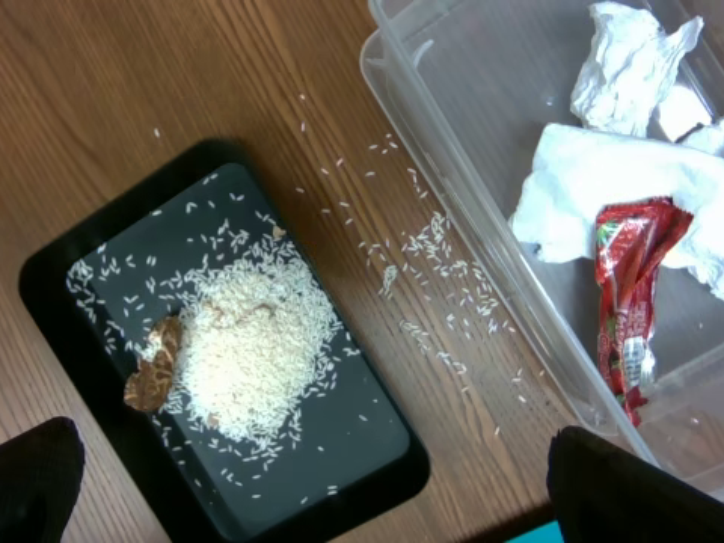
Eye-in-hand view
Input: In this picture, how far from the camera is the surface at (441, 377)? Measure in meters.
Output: 0.358
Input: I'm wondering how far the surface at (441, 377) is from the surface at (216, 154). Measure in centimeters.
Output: 22.6
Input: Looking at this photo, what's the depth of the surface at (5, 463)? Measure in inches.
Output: 2.7
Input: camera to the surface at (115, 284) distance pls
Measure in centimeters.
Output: 35.2
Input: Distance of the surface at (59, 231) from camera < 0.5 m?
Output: yes
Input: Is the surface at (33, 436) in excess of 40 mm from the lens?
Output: yes
